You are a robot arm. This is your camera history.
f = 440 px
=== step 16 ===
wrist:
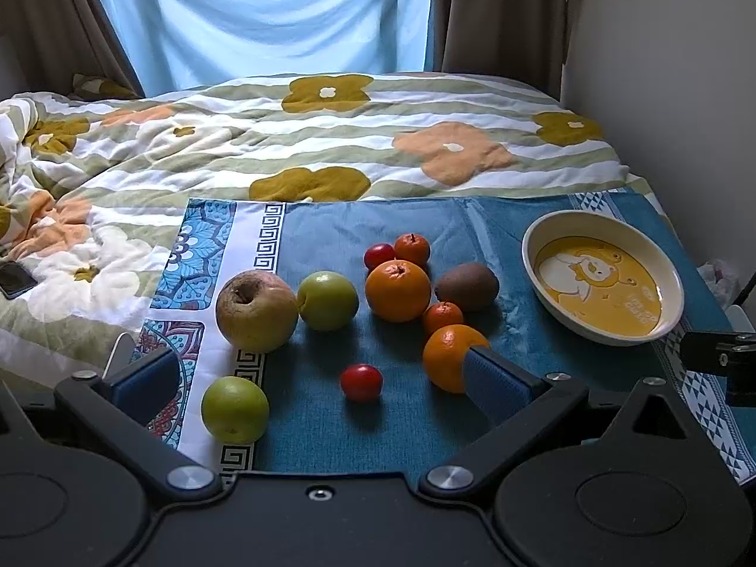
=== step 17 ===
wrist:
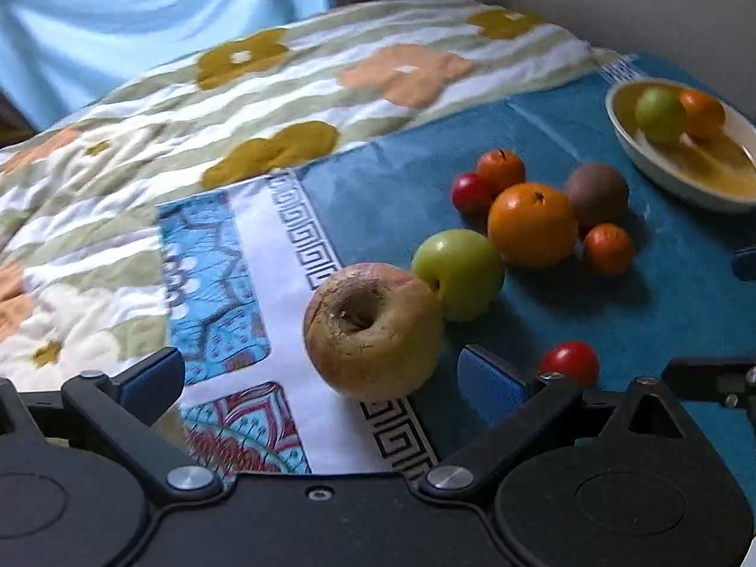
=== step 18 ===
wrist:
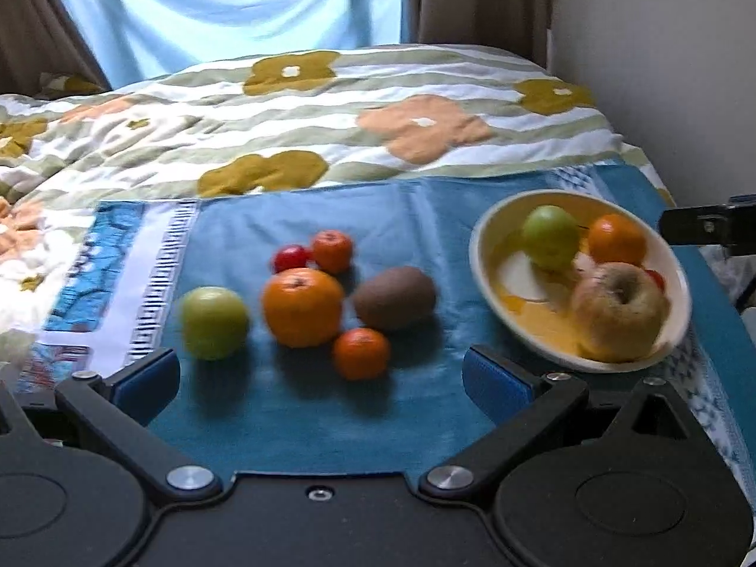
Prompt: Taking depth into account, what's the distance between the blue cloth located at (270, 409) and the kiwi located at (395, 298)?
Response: 11.9 cm

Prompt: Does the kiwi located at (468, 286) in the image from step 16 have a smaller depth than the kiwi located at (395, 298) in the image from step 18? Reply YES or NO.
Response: NO

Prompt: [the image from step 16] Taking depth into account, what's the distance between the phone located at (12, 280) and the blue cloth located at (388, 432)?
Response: 82.4 cm

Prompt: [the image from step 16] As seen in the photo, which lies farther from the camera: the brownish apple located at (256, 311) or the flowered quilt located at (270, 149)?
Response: the flowered quilt

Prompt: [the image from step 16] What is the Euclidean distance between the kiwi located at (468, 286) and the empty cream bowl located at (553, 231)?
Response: 16.2 cm

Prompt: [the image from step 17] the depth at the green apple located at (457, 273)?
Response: 23.4 cm

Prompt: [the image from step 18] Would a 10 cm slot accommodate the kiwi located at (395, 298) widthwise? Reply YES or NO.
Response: YES

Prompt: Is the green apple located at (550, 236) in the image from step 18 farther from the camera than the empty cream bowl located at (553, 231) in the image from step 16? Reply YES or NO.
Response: NO

